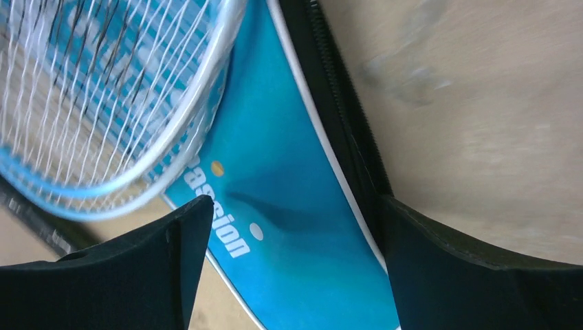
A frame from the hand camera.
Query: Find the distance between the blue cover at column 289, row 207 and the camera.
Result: 15.2 centimetres
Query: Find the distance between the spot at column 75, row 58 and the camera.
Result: 16.2 centimetres
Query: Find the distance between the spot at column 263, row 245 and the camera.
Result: 16.7 centimetres
